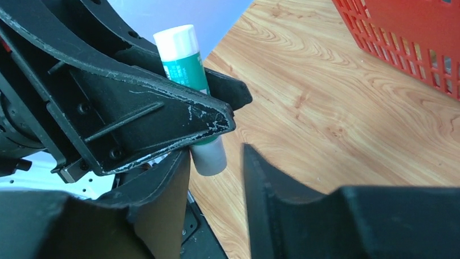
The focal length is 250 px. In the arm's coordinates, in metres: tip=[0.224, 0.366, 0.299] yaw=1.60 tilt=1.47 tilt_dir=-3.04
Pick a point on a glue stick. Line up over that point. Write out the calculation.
Glue stick: at (209, 157)
Where the gripper would land: (206, 150)
Error right in the picture ≈ 0.008 m
Error up in the picture ≈ -0.009 m
Picture right, in the arm's axes = (cos(yaw), sin(yaw)) = (cos(1.60), sin(1.60)) = (-0.029, 1.000)
Picture up, in the arm's axes = (-sin(yaw), cos(yaw)) = (-1.000, -0.029)
Move = error right × picture right + error up × picture up = 0.008 × (-0.029, 1.000) + (-0.009) × (-1.000, -0.029) = (0.009, 0.008) m
New position = tip + move = (0.224, 0.366) + (0.009, 0.008) = (0.233, 0.374) m
Length of the move = √(0.009² + 0.008²) = 0.012 m
Lined up before the move (within 0.02 m)? 0.012 < 0.02, so yes
